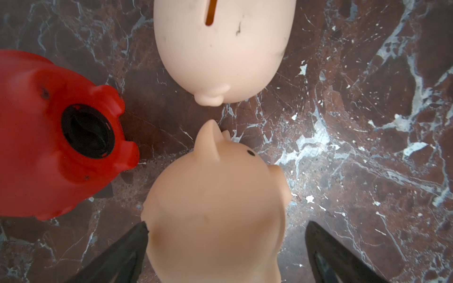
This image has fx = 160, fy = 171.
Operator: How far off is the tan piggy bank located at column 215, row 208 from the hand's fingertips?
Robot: 1.4 cm
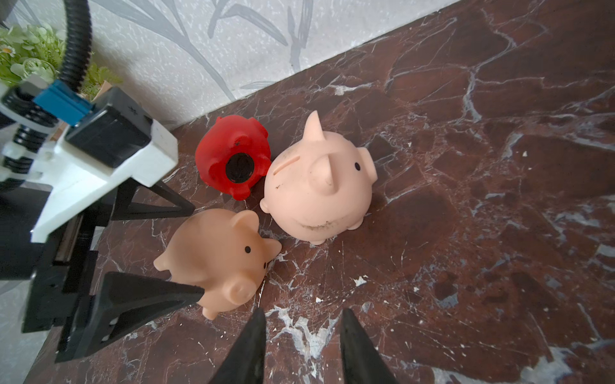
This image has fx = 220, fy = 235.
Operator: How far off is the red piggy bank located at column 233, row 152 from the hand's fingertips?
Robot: 25.2 cm
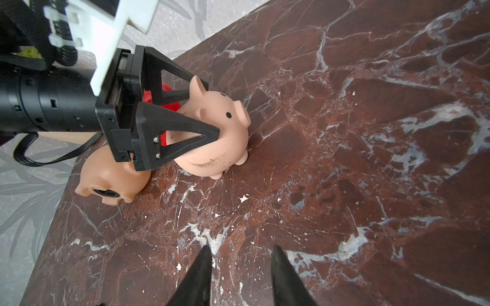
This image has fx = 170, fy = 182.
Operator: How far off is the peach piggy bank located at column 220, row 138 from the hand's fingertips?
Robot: 13.2 cm
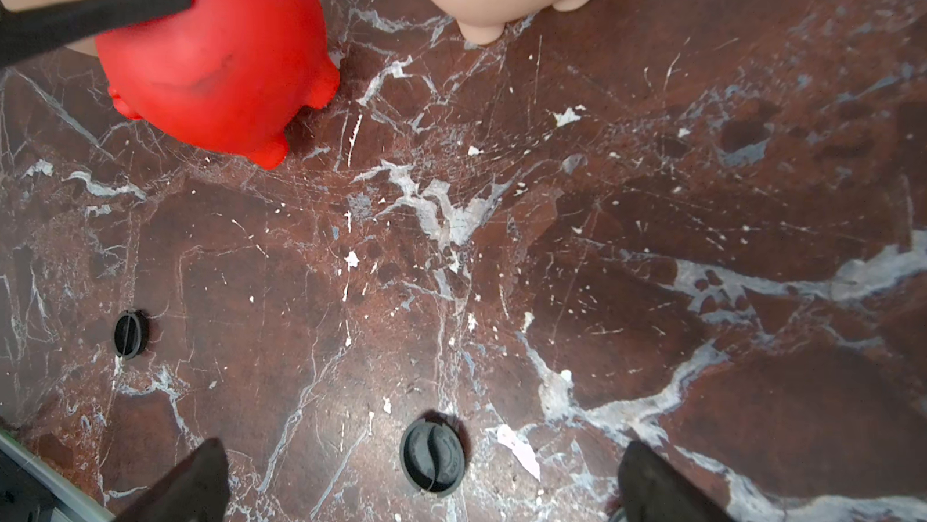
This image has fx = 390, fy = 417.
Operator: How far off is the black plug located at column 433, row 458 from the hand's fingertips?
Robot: 13.0 cm
